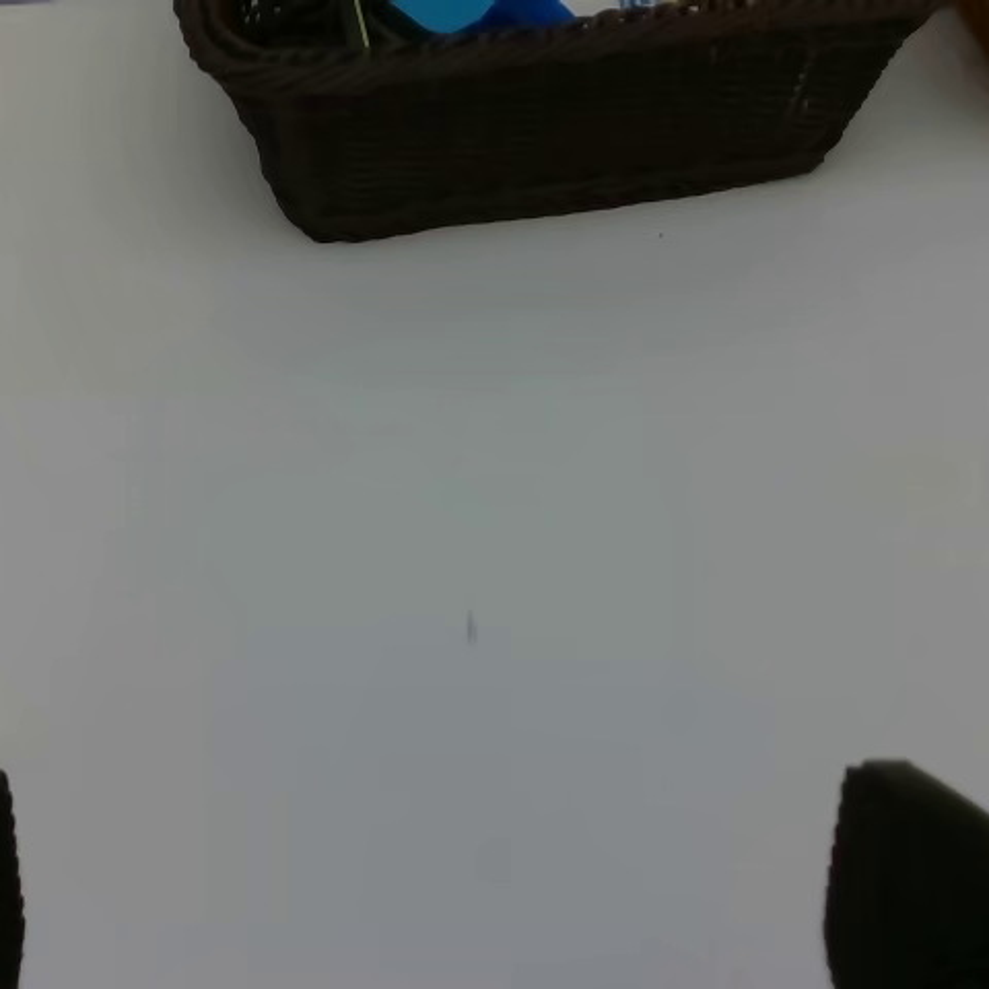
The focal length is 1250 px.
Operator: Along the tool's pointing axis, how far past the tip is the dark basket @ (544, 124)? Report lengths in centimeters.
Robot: 40 cm.
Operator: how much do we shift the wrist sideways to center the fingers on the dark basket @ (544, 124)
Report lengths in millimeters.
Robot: Right by 59 mm.
